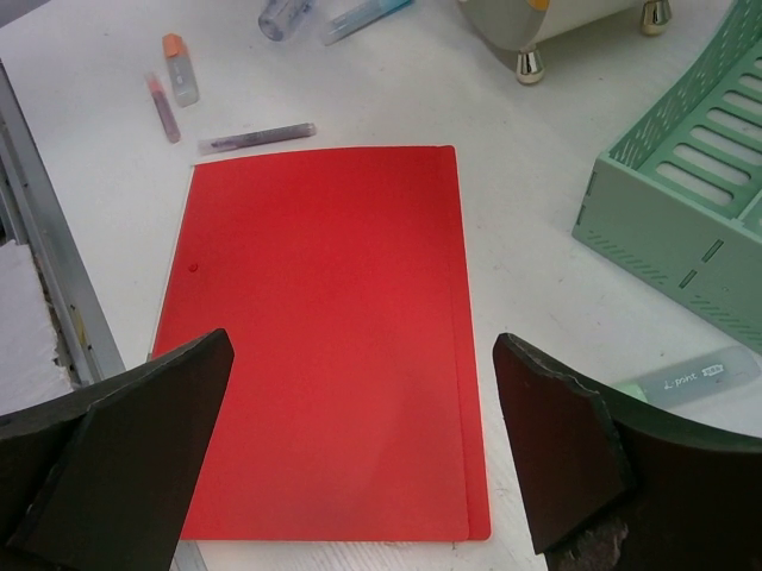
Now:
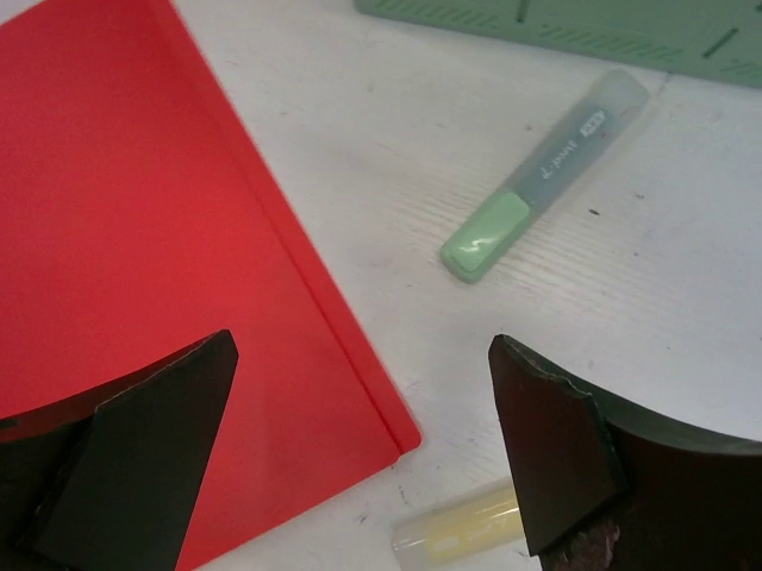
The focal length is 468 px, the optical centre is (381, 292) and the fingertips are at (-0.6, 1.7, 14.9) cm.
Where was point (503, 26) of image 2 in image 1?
[667, 285]
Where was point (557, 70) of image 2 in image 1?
[696, 328]
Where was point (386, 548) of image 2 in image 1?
out of view
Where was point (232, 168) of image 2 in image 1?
[446, 281]
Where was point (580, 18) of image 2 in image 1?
[725, 301]
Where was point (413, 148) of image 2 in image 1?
[574, 328]
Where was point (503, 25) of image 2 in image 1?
[668, 284]
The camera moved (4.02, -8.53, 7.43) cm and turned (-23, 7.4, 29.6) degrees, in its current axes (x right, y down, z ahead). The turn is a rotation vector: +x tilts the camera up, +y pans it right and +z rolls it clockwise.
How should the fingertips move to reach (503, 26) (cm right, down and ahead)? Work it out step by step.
Same point in image 1: (667, 285)
Lens distortion: small
Without the rotation = (667, 285) rotated by (23, -7.4, -29.6) degrees = (534, -44)
Disparity in y = -44 - 26 = -70 px
Pixels from centre = -44 - 292 = -336 px
Depth = (focal length × move down - pixels from centre × move ahead) / disparity = (468 × (-8.53) - (-336) × 7.43) / (-70) = (-3992.04 - (-2496.48)) / (-70) = -1495.56 / (-70) = 21.4 cm
Right of the camera ≈ 5.6 cm
Down from the camera ≈ -12.4 cm
From the fingertips = (right, down, depth) - fingertips = (5.6, -12.4, 21.4) - (-0.6, 1.7, 14.9) = (6.2, -14.1, 6.5) cm
Between the fingers? no
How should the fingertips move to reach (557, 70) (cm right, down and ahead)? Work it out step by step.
Same point in image 1: (696, 328)
Lens distortion: small
Without the rotation = (696, 328) rotated by (23, -7.4, -29.6) degrees = (574, -10)
Disparity in y = -10 - 70 = -80 px
Pixels from centre = -10 - 292 = -302 px
Depth = (focal length × move down - pixels from centre × move ahead) / disparity = (468 × (-8.53) - (-302) × 7.43) / (-80) = (-3992.04 - (-2243.86)) / (-80) = -1748.18 / (-80) = 21.9 cm
Right of the camera ≈ 8.4 cm
Down from the camera ≈ -10.5 cm
From the fingertips = (right, down, depth) - fingertips = (8.4, -10.5, 21.9) - (-0.6, 1.7, 14.9) = (9.0, -12.2, 7.0) cm
Between the fingers? no
